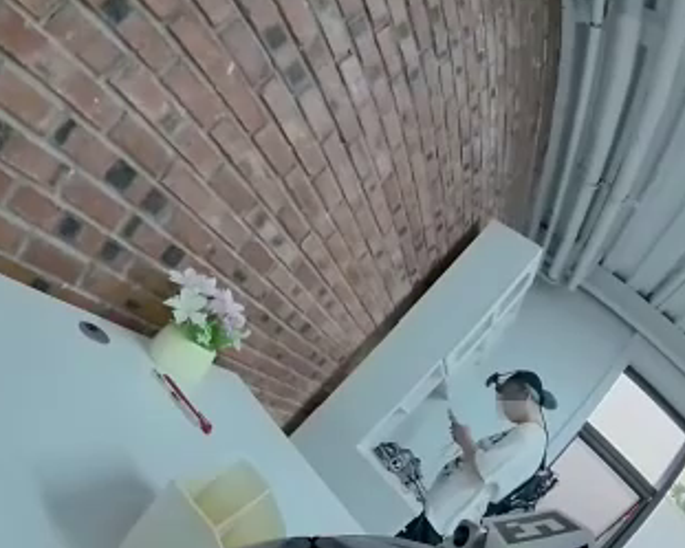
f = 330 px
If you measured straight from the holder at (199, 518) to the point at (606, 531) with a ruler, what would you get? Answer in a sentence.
Between the holder at (199, 518) and the point at (606, 531), the distance is 3141 mm.
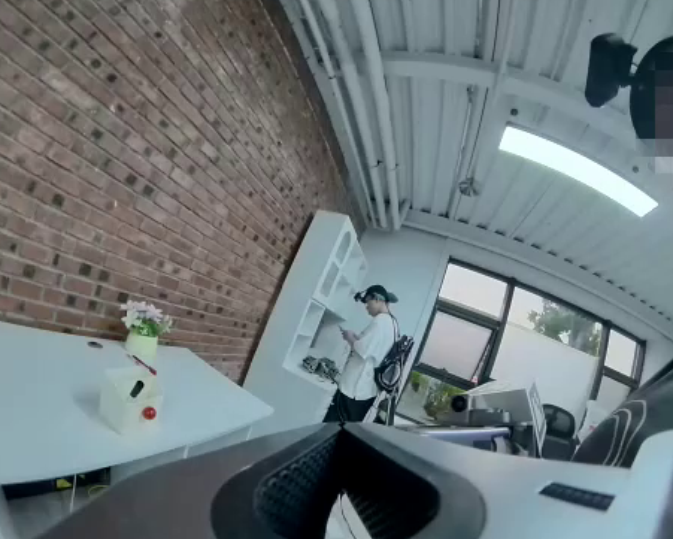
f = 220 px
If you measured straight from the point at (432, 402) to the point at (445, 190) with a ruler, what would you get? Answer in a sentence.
Between the point at (432, 402) and the point at (445, 190), the distance is 2506 mm.
